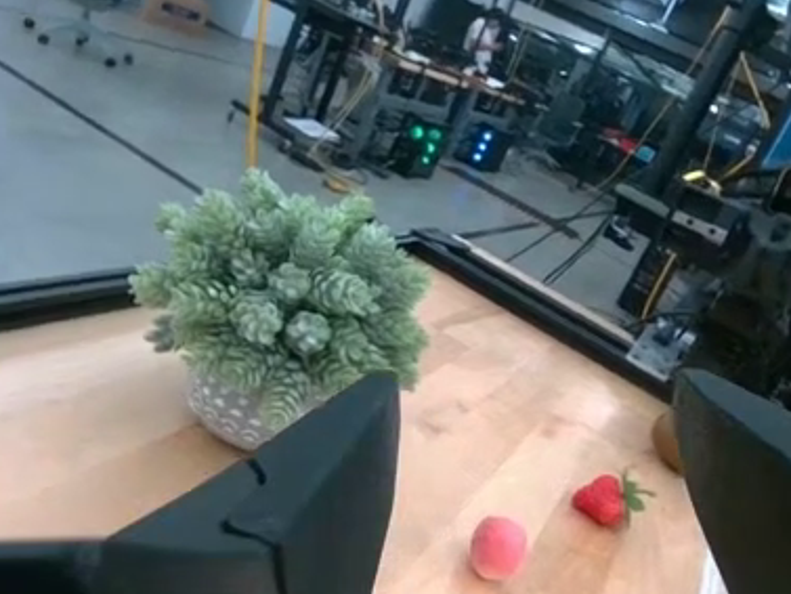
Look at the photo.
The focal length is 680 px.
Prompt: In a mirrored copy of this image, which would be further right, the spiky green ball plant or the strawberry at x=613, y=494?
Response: The spiky green ball plant.

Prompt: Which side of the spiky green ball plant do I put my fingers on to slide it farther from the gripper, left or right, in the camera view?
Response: Right.

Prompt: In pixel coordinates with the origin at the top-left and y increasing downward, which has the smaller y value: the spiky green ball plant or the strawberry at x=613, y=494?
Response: The spiky green ball plant.

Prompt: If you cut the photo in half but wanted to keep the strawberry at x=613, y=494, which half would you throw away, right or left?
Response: Left.

